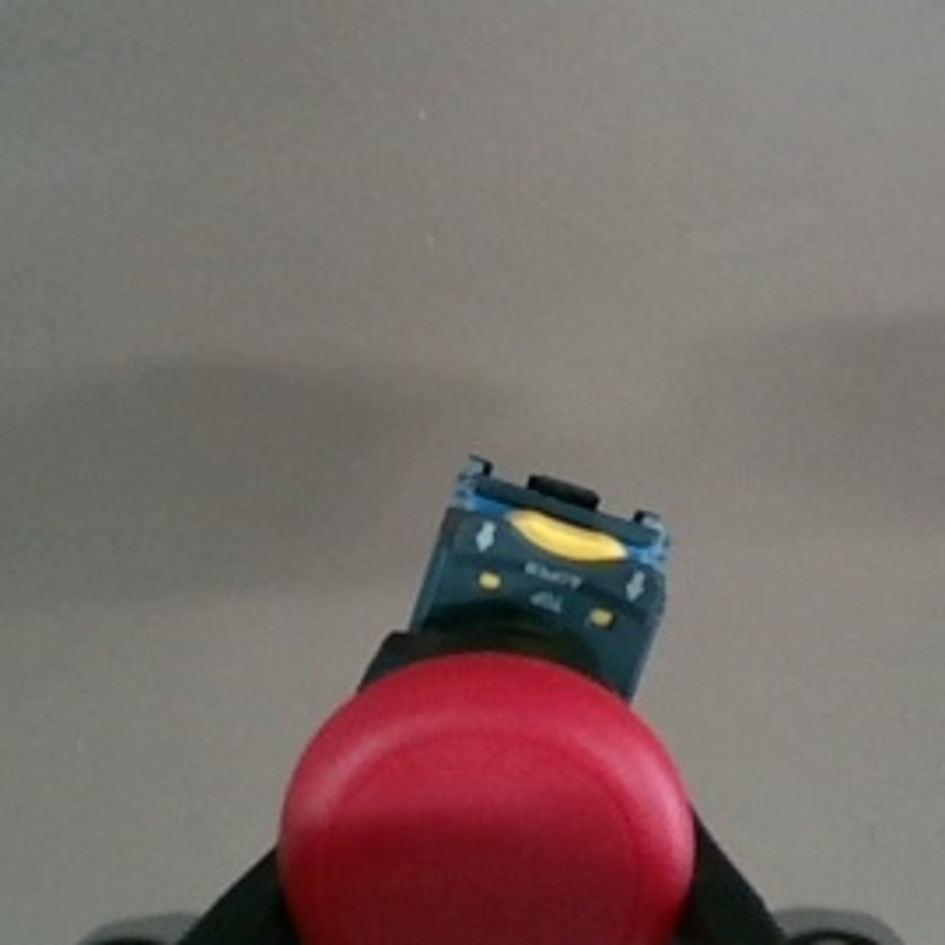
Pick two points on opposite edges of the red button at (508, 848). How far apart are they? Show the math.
True size ~ 3.9 cm
Edges: (281, 848), (691, 848)
Size in the image = 691 - 281 = 410 px
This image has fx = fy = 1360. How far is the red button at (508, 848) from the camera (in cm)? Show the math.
Depth = focal length * true size / size in the image = 1360 * 3.9 / 410 = 12.9 cm
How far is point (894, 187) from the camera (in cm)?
25.8
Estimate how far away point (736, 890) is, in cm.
12.8
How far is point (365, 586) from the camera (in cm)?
28.1
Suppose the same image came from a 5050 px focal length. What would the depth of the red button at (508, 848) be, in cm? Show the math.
Depth = focal length * true size / size in the image = 5050 * 3.9 / 410 = 48.0 cm
